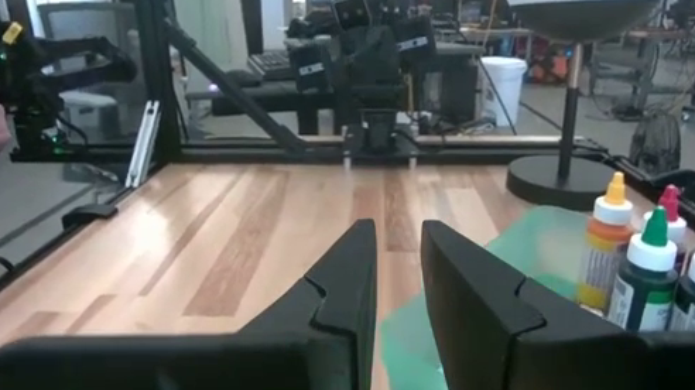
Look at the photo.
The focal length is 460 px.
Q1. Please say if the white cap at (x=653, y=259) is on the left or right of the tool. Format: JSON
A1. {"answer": "right"}

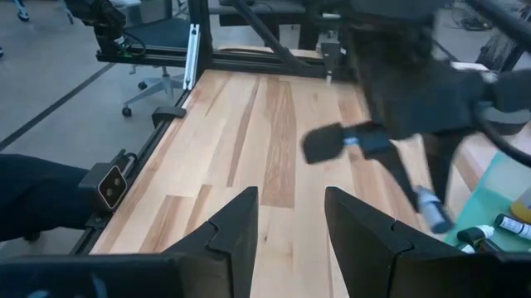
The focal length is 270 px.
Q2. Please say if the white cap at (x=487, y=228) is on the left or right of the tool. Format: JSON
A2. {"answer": "right"}

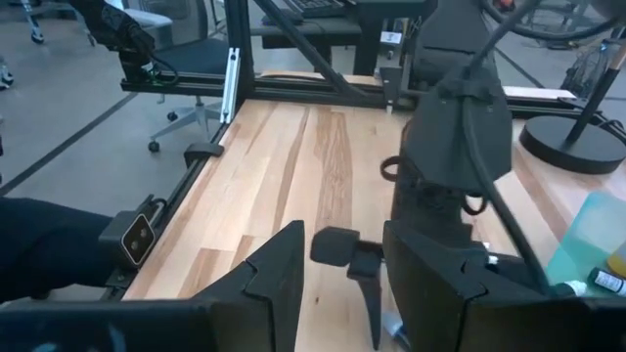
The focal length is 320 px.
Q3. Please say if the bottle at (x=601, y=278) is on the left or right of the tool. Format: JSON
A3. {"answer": "right"}

